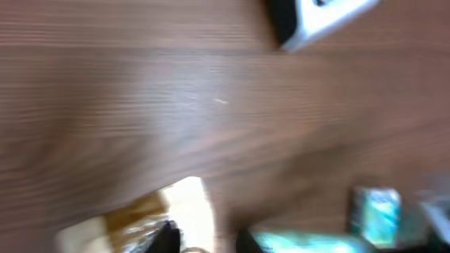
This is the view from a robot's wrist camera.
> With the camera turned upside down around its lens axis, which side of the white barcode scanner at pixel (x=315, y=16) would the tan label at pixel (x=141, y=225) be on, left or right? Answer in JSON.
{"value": "right"}
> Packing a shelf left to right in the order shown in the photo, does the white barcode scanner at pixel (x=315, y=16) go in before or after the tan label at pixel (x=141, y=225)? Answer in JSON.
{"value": "after"}
